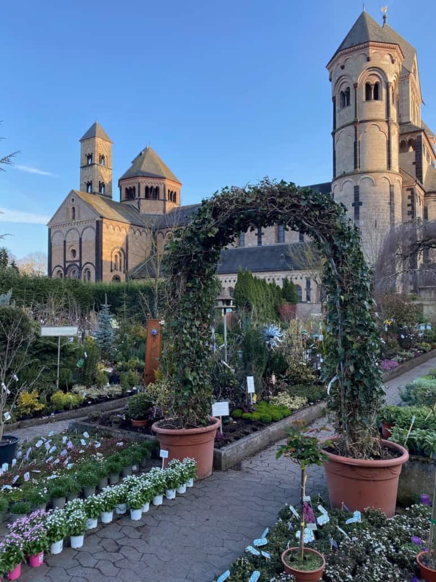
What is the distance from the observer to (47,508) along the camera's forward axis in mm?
4062

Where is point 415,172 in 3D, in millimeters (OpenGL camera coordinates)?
(17200, 10281, -36594)

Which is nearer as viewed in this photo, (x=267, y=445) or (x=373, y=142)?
(x=267, y=445)

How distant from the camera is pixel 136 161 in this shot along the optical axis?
178 ft

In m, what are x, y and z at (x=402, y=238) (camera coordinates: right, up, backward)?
(5.96, 1.69, -13.61)

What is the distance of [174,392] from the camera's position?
16.7 feet

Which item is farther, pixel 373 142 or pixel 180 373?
pixel 373 142

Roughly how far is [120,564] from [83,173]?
183 ft

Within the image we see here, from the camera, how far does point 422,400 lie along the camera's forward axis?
614 cm

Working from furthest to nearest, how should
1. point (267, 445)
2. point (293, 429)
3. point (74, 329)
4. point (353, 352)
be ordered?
point (74, 329) → point (267, 445) → point (353, 352) → point (293, 429)

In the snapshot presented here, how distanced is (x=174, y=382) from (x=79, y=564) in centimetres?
222

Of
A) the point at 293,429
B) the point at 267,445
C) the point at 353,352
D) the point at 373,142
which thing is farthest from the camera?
the point at 373,142

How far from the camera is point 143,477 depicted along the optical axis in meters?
4.15

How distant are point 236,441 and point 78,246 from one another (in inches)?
1740

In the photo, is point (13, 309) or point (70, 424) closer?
point (70, 424)

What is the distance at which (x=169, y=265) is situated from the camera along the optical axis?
5.16 m

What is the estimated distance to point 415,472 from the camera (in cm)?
414

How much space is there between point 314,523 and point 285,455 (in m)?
0.54

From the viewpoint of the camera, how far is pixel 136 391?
31.1 ft

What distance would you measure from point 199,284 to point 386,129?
102ft

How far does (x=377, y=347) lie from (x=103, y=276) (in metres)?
42.6

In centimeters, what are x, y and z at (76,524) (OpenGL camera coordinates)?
(-112, -184, -332)

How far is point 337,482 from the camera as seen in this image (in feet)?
12.3
